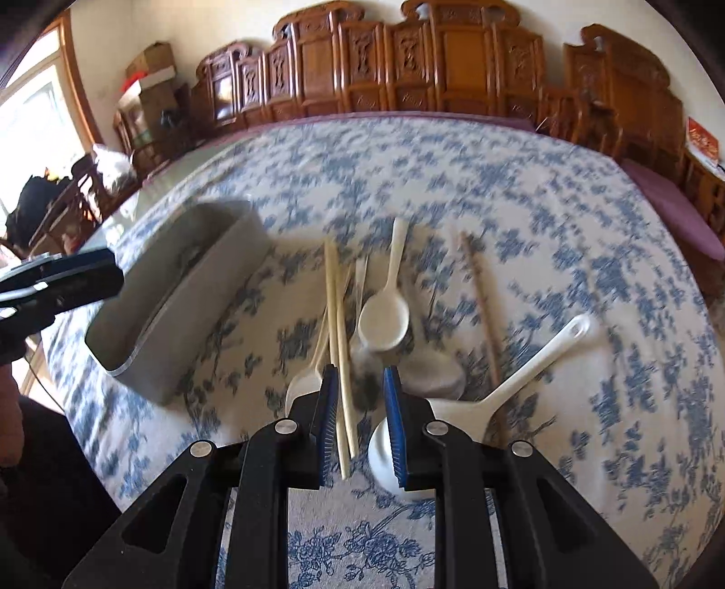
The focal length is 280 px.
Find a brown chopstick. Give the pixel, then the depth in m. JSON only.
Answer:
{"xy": [480, 307], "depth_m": 0.192}

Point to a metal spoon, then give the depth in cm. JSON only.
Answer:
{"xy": [435, 372], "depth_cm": 15.6}

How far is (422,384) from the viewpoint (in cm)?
15.3

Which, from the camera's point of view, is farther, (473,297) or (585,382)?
(473,297)

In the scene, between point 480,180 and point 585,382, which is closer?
point 585,382

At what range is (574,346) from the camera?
157 millimetres

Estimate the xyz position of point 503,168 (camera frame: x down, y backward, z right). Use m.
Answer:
(-0.199, -0.331, 0.207)

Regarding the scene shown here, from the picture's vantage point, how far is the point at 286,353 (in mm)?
192

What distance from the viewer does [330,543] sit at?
0.109m

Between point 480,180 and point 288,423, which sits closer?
point 288,423

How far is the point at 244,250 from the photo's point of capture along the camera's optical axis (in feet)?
0.769

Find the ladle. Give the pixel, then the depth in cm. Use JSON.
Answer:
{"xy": [521, 376], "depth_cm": 15.1}

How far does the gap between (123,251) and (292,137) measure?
44.4cm

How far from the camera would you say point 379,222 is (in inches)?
10.78

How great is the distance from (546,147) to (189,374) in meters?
0.653

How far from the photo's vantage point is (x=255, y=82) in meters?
1.128

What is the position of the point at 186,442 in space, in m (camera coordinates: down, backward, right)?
(0.098, -0.153, -0.125)

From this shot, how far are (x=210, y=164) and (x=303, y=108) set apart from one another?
0.897 metres

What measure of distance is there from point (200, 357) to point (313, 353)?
100 millimetres

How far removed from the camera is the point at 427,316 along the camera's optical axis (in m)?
0.194
